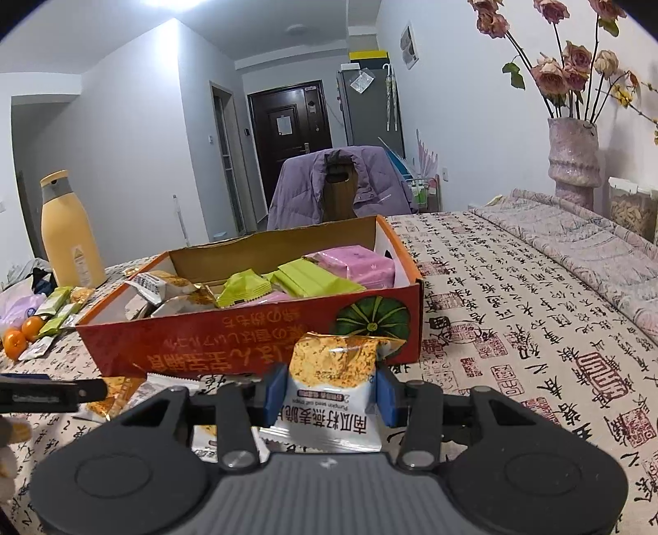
I'd like the distance from the camera to the spot at pixel x=92, y=304. Measure in centimeters.
Answer:
48.3 cm
What is the direct line distance between the spot at pixel x=278, y=223 and the spot at pixel x=92, y=304? Measure in centimeters.
Answer:
83.0 cm
Estimate depth: the spot at pixel x=517, y=287. Measure in centimeters.
Answer:
30.8 cm
Could you figure out which of the spot at pixel x=134, y=359 and the spot at pixel x=469, y=377 is farther away?
Answer:
the spot at pixel x=134, y=359
Range to the spot at pixel x=429, y=341? Measure in centimeters.
Answer:
25.4 cm
What's the distance from my viewpoint to the spot at pixel x=278, y=223? Measure in centimeters.
Answer:
120.3 cm
Guess how far the spot at pixel x=419, y=56 is from the lens. Measure in centimeters.
Answer:
152.9 cm
How much is the distance from the spot at pixel x=429, y=341 to the spot at pixel x=419, y=56? Measure in centimeters.
Answer:
216.6 cm
